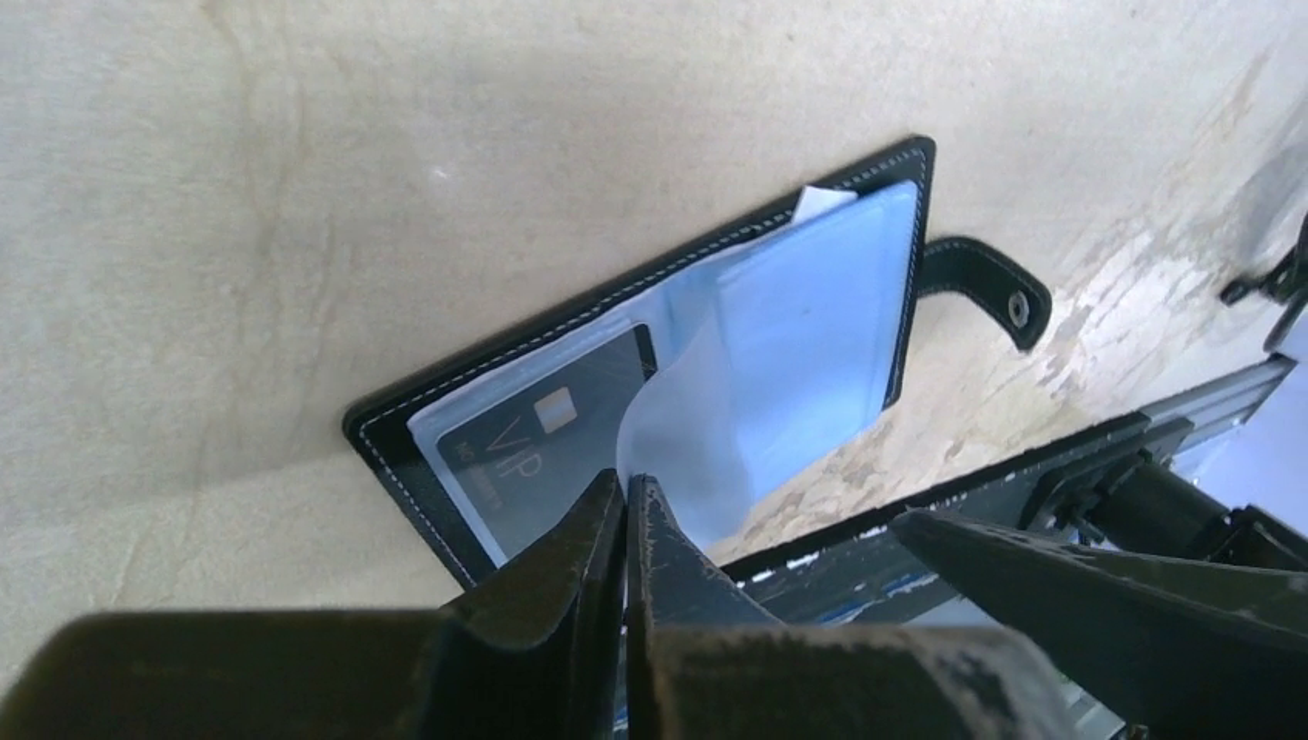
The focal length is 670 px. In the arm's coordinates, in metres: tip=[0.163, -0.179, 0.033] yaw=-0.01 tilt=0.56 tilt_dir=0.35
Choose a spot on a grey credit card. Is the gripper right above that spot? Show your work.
Grey credit card: at (525, 455)
Where the gripper would land: (587, 428)
Gap right in the picture ≈ -0.016 m
Gap up in the picture ≈ -0.001 m
Picture right, in the arm's axes = (cos(yaw), sin(yaw)) = (cos(-0.01), sin(-0.01)) = (1.000, -0.010)
Picture up, in the arm's axes = (-sin(yaw), cos(yaw)) = (0.010, 1.000)
Move = gap right · picture right + gap up · picture up = -0.016 · (1.000, -0.010) + (-0.001) · (0.010, 1.000) = (-0.016, -0.001) m
Target = tip + move = (0.163, -0.179) + (-0.016, -0.001) = (0.147, -0.180) m
Distance to move = √((-0.016)² + (-0.001)²) = 0.016 m
Lined up (within 0.02 m)? 0.016 < 0.02, so yes
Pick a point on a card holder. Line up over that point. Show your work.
Card holder: at (714, 366)
Where the gripper would land: (587, 428)
Gap right in the picture ≈ 0.037 m
Gap up in the picture ≈ 0.005 m
Picture right, in the arm's axes = (cos(yaw), sin(yaw)) = (cos(-0.01), sin(-0.01)) = (1.000, -0.010)
Picture up, in the arm's axes = (-sin(yaw), cos(yaw)) = (0.010, 1.000)
Move = gap right · picture right + gap up · picture up = 0.037 · (1.000, -0.010) + 0.005 · (0.010, 1.000) = (0.037, 0.005) m
Target = tip + move = (0.163, -0.179) + (0.037, 0.005) = (0.200, -0.174) m
Distance to move = √(0.037² + 0.005²) = 0.037 m
Already lined up (within 0.02 m)? 0.037 ≥ 0.02, so no
